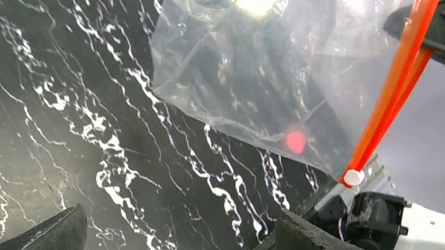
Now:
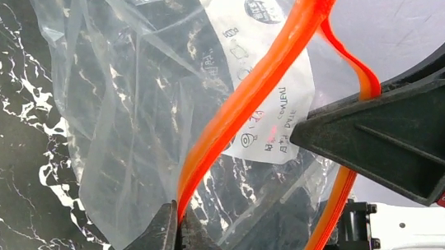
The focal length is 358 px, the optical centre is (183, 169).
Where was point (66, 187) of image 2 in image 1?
[117, 188]
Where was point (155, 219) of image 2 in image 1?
moved
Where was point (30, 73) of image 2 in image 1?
[89, 103]
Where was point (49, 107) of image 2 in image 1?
[103, 128]
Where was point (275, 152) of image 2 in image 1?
moved
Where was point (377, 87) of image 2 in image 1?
moved
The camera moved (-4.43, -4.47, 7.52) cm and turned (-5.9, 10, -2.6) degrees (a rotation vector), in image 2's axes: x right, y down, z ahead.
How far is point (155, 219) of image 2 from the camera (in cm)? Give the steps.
Match in image 1: it moved, so can't triangulate
Depth: about 12.7 cm
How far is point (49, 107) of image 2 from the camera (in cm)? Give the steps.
Match in image 1: (103, 128)
Lens distortion: small
Corrected for the turn = (103, 128) rotated by (5.9, -10, 2.6) degrees = (35, 81)
Disparity in y = 81 - 107 = -26 px
Pixels from centre = 81 - 169 = -88 px
Depth = (focal length * move down - pixels from centre * move ahead) / disparity = (358 * (-4.47) - (-88) * 7.52) / (-26) = (-1600.26 - (-661.76)) / (-26) = -938.5 / (-26) = 36.1 cm
